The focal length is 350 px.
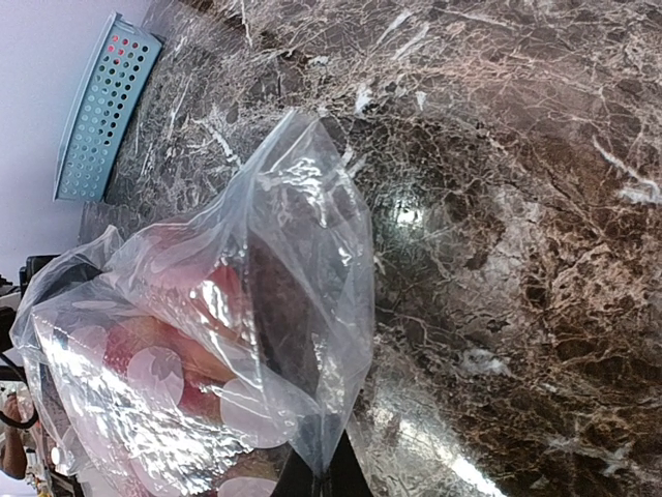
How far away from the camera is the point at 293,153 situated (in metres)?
0.18

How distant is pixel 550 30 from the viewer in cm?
9.3

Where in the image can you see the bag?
(207,342)

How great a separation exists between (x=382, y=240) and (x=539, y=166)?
65 millimetres

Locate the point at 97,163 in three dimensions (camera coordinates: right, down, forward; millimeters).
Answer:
(-337, -129, 449)

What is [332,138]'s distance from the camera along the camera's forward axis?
161mm

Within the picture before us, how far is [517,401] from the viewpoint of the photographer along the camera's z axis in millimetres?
93

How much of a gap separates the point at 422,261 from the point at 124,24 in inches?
19.55

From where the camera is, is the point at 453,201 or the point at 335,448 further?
the point at 453,201

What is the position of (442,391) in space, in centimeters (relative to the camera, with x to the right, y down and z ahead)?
(4.2, 4.9, 11.1)

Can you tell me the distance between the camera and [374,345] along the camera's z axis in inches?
5.21

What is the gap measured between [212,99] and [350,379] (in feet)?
0.76

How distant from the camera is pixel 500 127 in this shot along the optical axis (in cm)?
10.7

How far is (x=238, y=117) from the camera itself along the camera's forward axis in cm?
22.4

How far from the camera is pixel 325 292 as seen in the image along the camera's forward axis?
0.14 metres

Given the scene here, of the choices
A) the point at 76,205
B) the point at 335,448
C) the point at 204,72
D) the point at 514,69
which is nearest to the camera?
the point at 335,448

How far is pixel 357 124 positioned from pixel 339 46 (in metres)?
0.05
